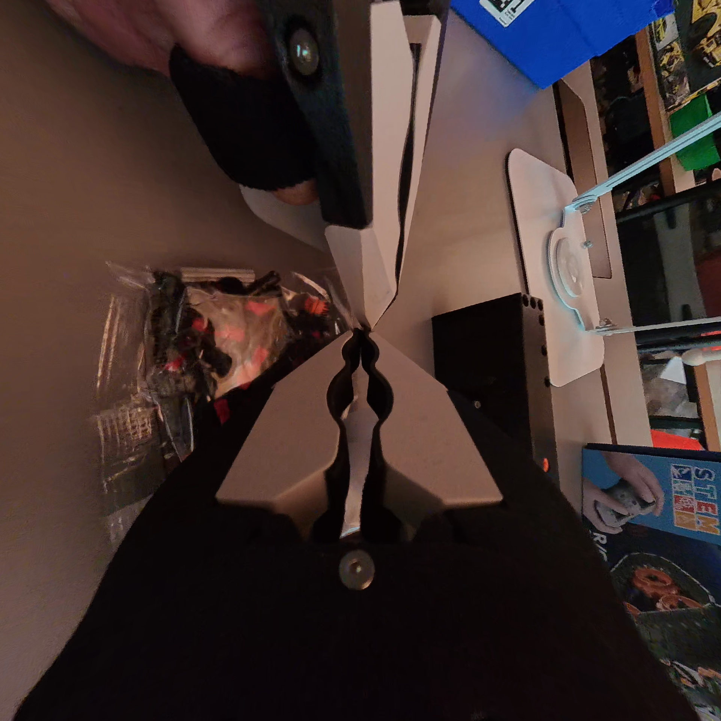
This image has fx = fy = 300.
Which is nearer to us in this shot, the printed toy box @ x=662, y=545 or point x=89, y=282?
Answer:
point x=89, y=282
Which is nearer to us in this shot, the blue bin @ x=566, y=35 or point x=669, y=657?
Answer:
point x=669, y=657
Which is nearer to us in this shot, point x=411, y=340 or point x=222, y=120?
Answer:
point x=222, y=120
Which is nearer to us in this shot, point x=176, y=147 or point x=270, y=129?
Answer:
point x=270, y=129
How far does point x=130, y=388 lie from the point of view of this shot, in centimetres? Number only.
Answer:
10.1
